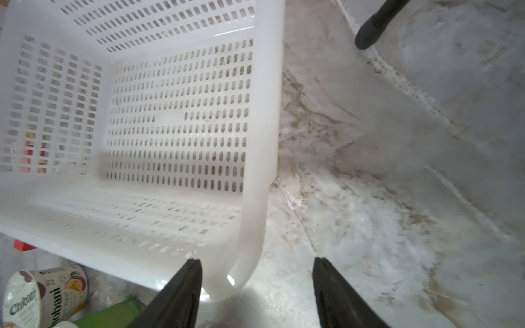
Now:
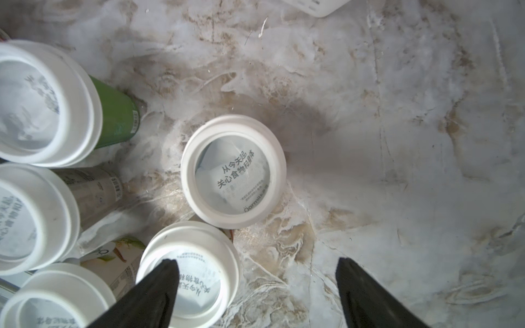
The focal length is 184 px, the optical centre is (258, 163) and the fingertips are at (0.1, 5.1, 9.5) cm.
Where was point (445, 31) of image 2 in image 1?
[375, 192]
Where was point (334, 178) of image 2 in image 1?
out of view
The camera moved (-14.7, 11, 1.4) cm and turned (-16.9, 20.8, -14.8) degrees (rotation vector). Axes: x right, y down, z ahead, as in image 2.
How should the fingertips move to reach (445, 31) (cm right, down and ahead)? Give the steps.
Match in image 1: (375, 192)
Lens distortion: small
Corrected for the turn = (375, 192) rotated by (16.9, -20.8, 14.8) degrees = (292, 154)
Parallax in x = 292 − 445 = -153 px
Pixels from centre = 292 − 258 = 34 px
Depth = (focal length × move right − pixels from centre × move ahead) / parallax = (184 × (-14.7) − 34 × 1.4) / (-153) = (-2704.8 − 47.6) / (-153) = -2752.4 / (-153) = 18.0 cm
Right of the camera ≈ 18.4 cm
Down from the camera ≈ -12.1 cm
Offset = (right, down, depth) − fingertips = (18.4, -12.1, 18.0) − (0.1, 5.1, 9.5) = (18.3, -17.2, 8.5) cm
Between the fingers? no
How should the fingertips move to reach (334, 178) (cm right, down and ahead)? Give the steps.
Match in image 1: out of view, so can't triangulate
Estimated depth ≈ 19.6 cm
Right of the camera = (x − centre x) × depth / focal length = (334 − 258) × 19.6 / 184 = 8.1 cm
Down from the camera = (y − centre y) × depth / focal length = (178 − 163) × 19.6 / 184 = 1.6 cm
Offset = (right, down, depth) − fingertips = (8.1, 1.6, 19.6) − (0.1, 5.1, 9.5) = (8.0, -3.5, 10.1) cm
Between the fingers? no
